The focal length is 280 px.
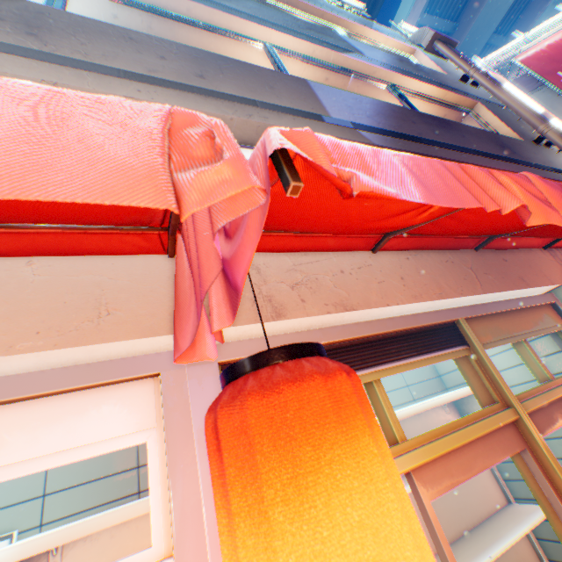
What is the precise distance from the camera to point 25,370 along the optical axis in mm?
1218

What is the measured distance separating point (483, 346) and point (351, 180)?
2283 millimetres

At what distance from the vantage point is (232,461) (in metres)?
0.58

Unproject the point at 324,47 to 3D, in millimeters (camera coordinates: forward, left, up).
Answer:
(5094, -788, 4226)

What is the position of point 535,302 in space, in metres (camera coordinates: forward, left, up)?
(2.81, -2.54, -0.21)

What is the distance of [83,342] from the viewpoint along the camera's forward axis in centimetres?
119

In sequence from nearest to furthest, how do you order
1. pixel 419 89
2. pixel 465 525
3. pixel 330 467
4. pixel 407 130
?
1. pixel 330 467
2. pixel 465 525
3. pixel 407 130
4. pixel 419 89

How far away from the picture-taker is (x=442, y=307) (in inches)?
93.3

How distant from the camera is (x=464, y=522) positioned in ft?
10.3

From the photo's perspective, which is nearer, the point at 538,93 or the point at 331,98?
the point at 331,98

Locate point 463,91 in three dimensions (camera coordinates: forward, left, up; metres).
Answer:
(7.14, -4.63, 4.81)

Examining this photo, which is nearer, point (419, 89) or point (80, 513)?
point (80, 513)

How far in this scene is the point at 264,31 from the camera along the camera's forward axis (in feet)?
15.1

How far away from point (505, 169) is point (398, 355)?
453 cm

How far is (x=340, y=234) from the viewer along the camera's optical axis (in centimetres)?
149

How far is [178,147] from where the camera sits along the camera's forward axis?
59 centimetres

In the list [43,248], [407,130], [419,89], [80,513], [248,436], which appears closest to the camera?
[248,436]

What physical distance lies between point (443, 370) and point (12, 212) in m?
4.91

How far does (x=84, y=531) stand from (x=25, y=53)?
3443mm

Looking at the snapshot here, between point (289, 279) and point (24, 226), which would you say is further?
point (289, 279)

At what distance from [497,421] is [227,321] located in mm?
1939

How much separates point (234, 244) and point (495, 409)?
2.18 m

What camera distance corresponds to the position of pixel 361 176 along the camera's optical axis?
0.73 metres
